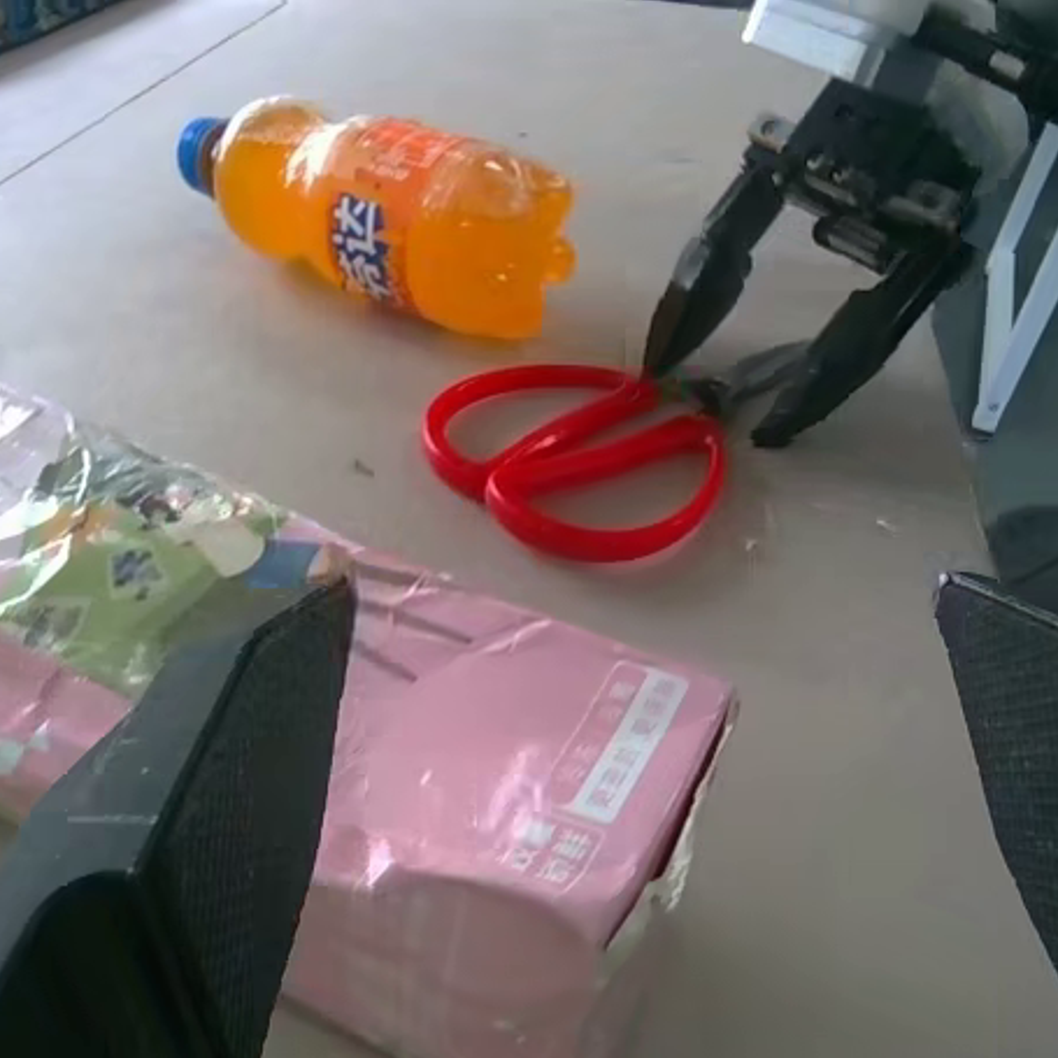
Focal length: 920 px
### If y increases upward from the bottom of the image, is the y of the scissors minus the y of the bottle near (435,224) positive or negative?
negative

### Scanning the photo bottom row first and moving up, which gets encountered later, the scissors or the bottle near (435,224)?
the bottle

